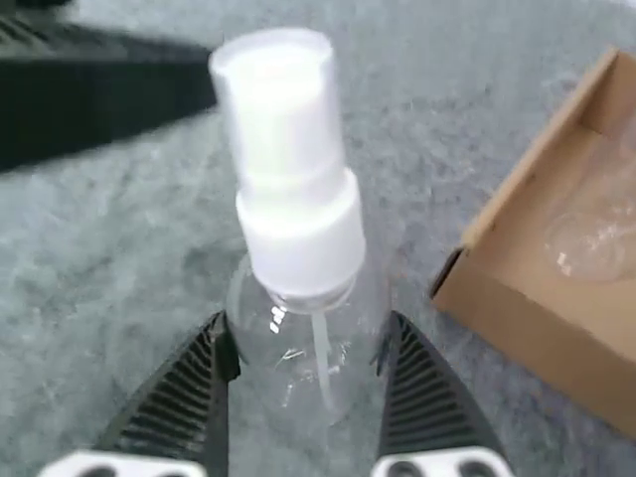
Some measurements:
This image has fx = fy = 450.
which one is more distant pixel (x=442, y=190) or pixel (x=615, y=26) pixel (x=615, y=26)
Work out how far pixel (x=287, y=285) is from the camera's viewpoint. about 95 mm
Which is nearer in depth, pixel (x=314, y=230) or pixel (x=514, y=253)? pixel (x=314, y=230)
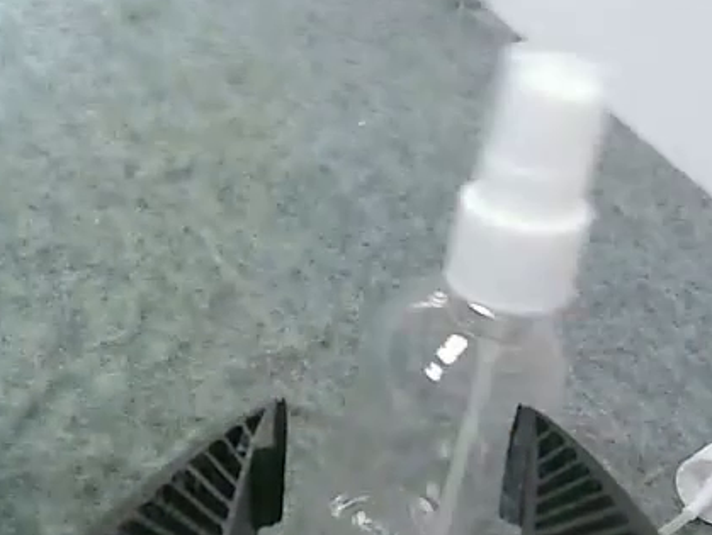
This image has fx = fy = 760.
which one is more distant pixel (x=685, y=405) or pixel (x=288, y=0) pixel (x=288, y=0)
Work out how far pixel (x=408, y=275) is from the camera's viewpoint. about 288 mm
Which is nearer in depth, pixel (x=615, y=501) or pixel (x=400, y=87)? pixel (x=615, y=501)
